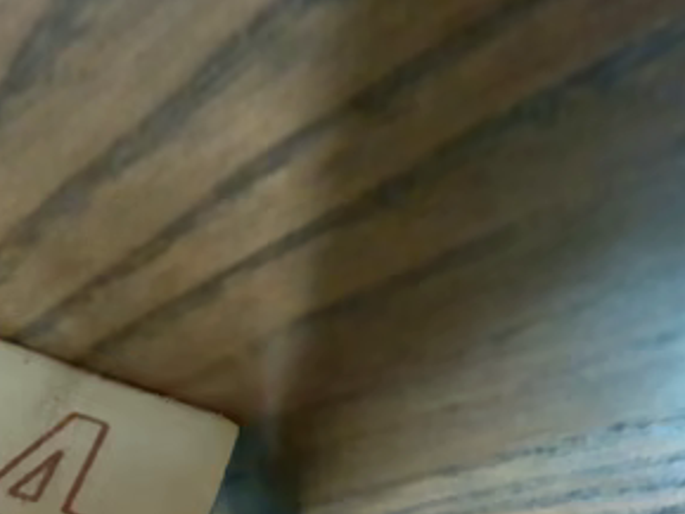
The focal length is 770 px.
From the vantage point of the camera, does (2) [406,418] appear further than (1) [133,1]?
Yes

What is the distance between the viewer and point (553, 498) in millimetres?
79

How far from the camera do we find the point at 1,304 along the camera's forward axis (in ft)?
0.248

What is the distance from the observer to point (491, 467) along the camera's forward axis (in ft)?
0.255

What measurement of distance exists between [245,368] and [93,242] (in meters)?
0.019

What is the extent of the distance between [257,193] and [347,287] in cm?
1.1

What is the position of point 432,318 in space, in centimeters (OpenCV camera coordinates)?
(0.7, 0.5, 6.6)

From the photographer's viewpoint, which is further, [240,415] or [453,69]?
[240,415]

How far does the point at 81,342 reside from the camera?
0.077 m

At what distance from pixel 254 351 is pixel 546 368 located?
2.6cm

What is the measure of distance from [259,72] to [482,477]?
4.7 centimetres

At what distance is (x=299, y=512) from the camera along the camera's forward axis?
0.297ft

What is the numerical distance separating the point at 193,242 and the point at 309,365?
17 millimetres

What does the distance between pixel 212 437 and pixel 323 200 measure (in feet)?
0.104

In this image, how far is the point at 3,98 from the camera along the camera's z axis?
59 mm

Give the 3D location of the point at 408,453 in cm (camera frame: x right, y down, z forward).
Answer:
(0.7, 2.0, 7.9)

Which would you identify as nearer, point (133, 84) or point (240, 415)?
point (133, 84)

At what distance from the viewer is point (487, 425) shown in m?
0.073

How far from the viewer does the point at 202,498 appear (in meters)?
0.073

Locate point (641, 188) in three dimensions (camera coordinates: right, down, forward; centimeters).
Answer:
(2.0, -0.4, 5.5)

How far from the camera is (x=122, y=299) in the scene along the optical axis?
7.2 centimetres
